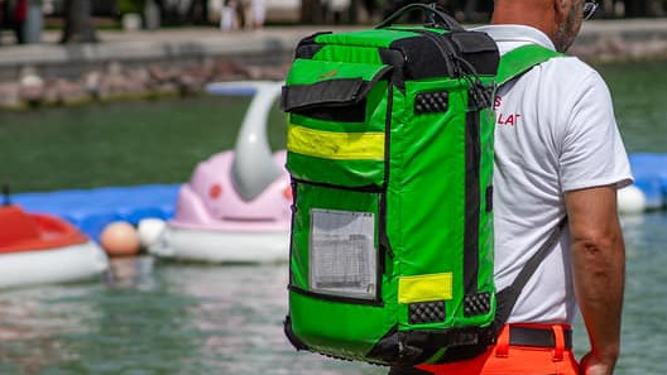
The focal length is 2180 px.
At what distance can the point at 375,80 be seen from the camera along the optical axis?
5027 mm

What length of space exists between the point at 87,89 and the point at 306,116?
135ft

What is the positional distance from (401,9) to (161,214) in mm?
16817

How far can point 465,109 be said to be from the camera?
5074 millimetres

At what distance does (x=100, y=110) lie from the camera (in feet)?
144

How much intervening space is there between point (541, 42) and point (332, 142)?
609mm

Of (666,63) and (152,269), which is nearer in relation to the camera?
(152,269)

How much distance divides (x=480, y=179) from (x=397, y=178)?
0.21 m

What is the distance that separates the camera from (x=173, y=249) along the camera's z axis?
2054 centimetres

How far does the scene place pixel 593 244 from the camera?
520 centimetres

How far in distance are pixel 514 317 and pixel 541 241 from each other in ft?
0.64

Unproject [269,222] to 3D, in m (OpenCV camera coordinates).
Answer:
(-0.59, 0.33, 20.55)

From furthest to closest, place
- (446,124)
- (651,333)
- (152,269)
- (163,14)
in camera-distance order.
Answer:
1. (163,14)
2. (152,269)
3. (651,333)
4. (446,124)

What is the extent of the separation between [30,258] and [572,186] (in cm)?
1391

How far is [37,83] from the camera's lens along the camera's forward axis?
44602 millimetres

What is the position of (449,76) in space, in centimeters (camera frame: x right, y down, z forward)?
(27, -26, 503)

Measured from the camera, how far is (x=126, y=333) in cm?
1684

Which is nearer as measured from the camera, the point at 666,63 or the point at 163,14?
the point at 666,63

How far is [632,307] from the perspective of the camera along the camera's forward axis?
57.7 ft

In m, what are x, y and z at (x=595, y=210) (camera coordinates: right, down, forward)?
(0.62, 0.05, 5.17)

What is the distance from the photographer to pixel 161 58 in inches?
1923

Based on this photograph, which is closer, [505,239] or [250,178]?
[505,239]

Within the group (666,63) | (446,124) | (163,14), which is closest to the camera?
(446,124)
